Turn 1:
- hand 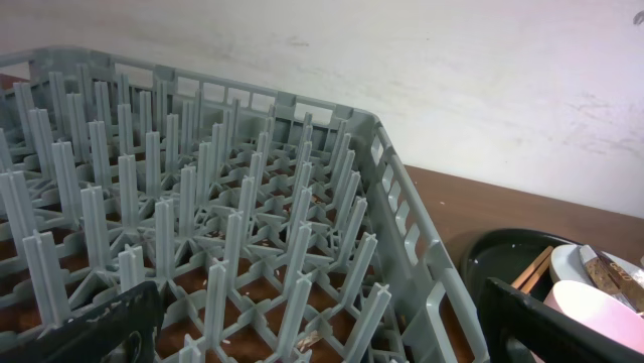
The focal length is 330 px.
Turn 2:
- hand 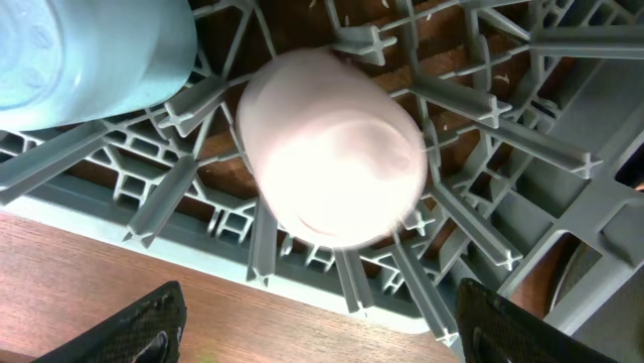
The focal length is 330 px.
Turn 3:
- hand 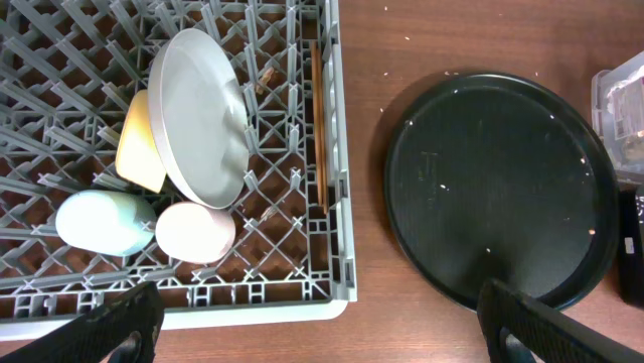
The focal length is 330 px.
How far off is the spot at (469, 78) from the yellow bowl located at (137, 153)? About 0.473 m.
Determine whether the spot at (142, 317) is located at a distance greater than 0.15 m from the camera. No.
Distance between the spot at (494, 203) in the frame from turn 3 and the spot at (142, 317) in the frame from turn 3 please About 0.502 m.
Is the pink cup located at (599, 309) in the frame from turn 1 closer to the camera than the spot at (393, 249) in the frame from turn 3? Yes.
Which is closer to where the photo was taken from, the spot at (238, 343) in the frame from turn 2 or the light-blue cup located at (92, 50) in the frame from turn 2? The light-blue cup located at (92, 50) in the frame from turn 2.
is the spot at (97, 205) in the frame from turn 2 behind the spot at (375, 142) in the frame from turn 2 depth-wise Yes.
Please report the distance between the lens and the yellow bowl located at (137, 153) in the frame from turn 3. About 0.335 m.
